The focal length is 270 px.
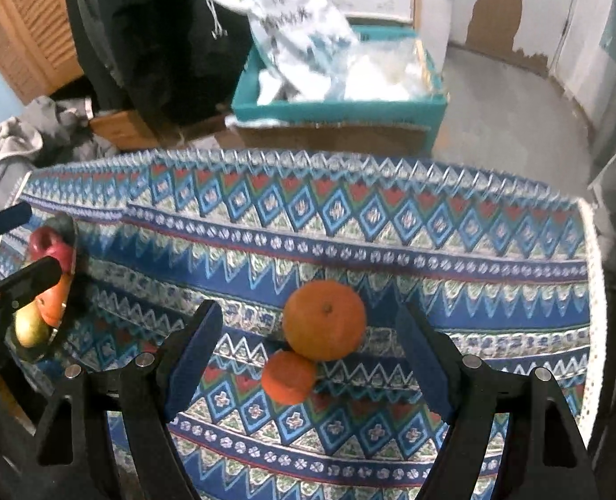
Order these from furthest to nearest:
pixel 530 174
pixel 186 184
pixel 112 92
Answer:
pixel 530 174 → pixel 112 92 → pixel 186 184

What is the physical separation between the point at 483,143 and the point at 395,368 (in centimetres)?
85.5

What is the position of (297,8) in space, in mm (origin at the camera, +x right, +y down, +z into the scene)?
(-21, -445, 358)

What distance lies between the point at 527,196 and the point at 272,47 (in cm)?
45.1

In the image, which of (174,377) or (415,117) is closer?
(174,377)

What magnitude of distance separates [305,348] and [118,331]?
0.682ft

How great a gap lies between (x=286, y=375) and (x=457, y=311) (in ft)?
0.543

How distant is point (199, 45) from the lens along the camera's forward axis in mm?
429

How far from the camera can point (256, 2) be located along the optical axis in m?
0.289

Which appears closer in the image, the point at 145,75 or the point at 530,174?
the point at 145,75

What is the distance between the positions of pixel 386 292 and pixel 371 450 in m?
0.150

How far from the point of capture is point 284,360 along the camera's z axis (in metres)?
0.200

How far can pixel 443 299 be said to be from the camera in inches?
9.25

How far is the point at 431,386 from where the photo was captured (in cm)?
7.0

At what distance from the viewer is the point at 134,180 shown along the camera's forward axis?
0.330 meters

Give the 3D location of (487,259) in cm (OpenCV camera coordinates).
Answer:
(18.3, 1.2, 23.7)

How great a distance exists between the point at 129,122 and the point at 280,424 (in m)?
0.950

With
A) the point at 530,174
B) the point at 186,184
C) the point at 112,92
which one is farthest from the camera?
the point at 530,174

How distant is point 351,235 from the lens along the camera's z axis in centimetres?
26.6

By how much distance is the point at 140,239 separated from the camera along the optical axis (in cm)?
27.5

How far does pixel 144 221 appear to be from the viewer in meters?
0.282

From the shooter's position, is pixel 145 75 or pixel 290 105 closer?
pixel 290 105

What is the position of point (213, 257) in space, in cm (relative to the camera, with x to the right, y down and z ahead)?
(-9.8, 0.8, 27.5)
